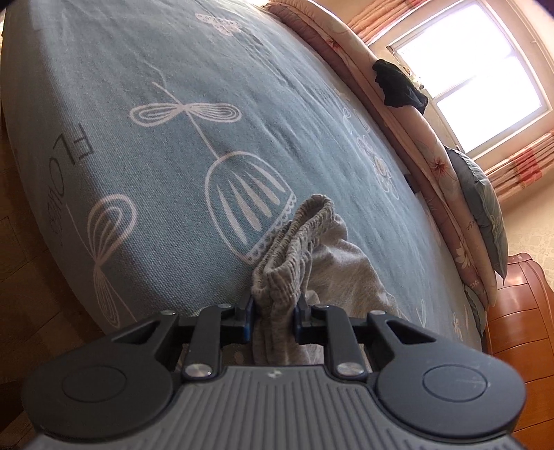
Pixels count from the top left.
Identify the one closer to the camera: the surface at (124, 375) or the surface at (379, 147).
the surface at (124, 375)
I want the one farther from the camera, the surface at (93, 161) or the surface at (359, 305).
the surface at (359, 305)
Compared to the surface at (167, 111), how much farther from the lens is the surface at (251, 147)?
5.5 centimeters
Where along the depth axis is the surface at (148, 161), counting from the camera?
15.3 centimeters
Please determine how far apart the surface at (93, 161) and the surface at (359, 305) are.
24.0 centimeters
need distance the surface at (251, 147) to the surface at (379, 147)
55.9 centimeters
